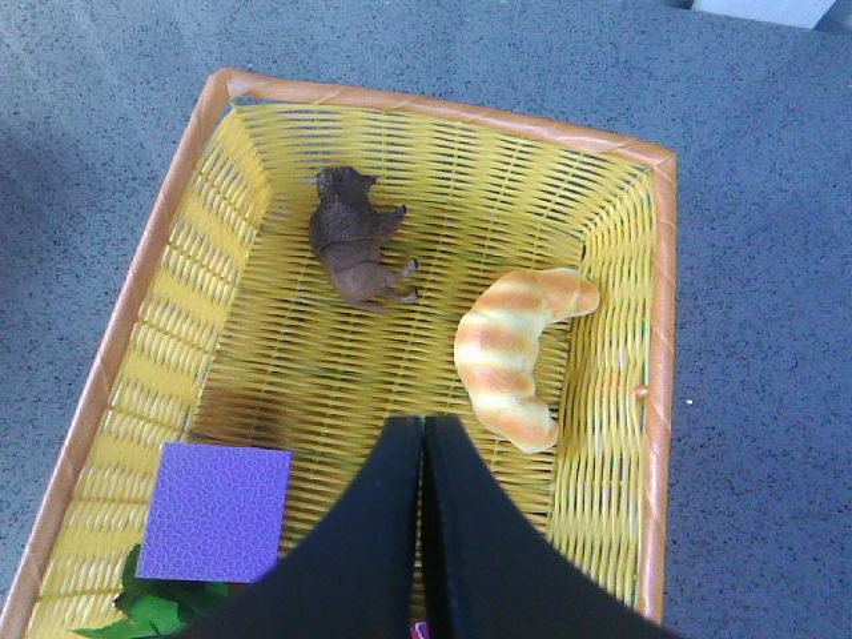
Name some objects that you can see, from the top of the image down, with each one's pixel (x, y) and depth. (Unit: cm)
brown animal figurine: [346, 234], 39.4 cm
wicker basket: [224, 326], 39.9 cm
toy croissant: [497, 342], 36.7 cm
purple block: [216, 513], 30.9 cm
green plastic leaf: [129, 579], 31.1 cm
green plastic leaf: [221, 590], 32.6 cm
green plastic leaf: [195, 597], 31.5 cm
green plastic leaf: [161, 614], 30.1 cm

